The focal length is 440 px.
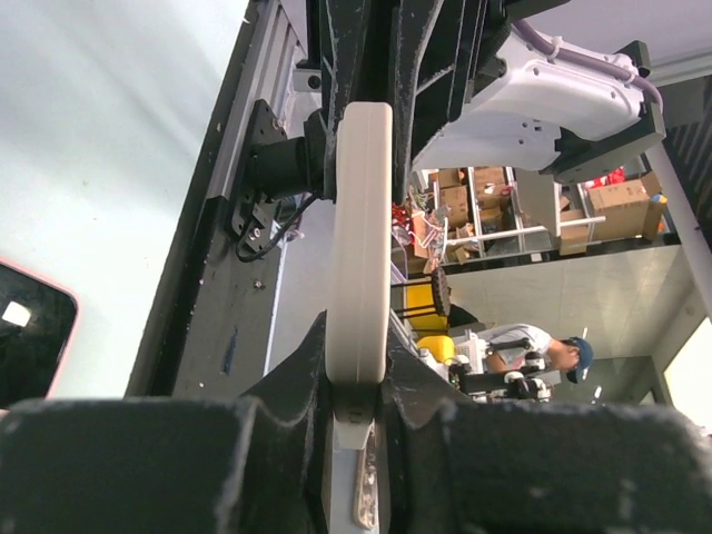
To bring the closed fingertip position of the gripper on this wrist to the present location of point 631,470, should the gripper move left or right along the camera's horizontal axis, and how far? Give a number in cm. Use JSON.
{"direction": "right", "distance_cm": 2.1}

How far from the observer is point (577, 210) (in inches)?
172.12

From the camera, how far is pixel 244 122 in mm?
495

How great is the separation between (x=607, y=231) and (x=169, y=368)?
4828mm

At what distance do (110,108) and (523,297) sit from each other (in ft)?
15.993

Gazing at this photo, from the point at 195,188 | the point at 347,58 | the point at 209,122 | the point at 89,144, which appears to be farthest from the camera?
the point at 209,122

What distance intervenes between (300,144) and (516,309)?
4.772m

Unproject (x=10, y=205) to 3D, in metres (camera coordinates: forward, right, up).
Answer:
(0.246, -0.200, 0.037)

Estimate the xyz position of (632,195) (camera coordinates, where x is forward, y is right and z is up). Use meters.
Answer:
(4.148, 2.625, 0.724)

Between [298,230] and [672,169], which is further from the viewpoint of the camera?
[672,169]

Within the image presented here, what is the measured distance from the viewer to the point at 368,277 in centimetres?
8.7

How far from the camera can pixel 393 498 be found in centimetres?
6.4

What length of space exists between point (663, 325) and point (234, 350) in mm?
5453

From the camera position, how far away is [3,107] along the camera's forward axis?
25.0 cm

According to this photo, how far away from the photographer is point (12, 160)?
251 millimetres

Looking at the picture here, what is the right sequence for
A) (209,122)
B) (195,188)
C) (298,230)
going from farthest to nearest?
(298,230), (209,122), (195,188)

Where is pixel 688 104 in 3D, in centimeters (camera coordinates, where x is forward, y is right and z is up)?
(82.9, 63.3, 32.1)

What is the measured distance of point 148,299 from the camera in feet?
1.092

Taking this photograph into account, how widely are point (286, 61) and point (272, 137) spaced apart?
0.170 meters

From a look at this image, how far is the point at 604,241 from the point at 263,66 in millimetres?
4682

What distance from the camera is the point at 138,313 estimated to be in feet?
1.059

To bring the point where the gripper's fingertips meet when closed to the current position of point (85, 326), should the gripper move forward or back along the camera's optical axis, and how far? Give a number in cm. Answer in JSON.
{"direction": "forward", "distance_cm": 13.0}

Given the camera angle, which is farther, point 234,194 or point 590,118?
point 234,194

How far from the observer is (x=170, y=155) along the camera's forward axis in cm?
38.1

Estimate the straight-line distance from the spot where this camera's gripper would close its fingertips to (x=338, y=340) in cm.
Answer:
6.1

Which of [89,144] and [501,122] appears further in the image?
[501,122]

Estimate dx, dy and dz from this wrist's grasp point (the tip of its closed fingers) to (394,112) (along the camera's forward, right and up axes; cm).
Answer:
(-0.9, 1.3, 6.9)
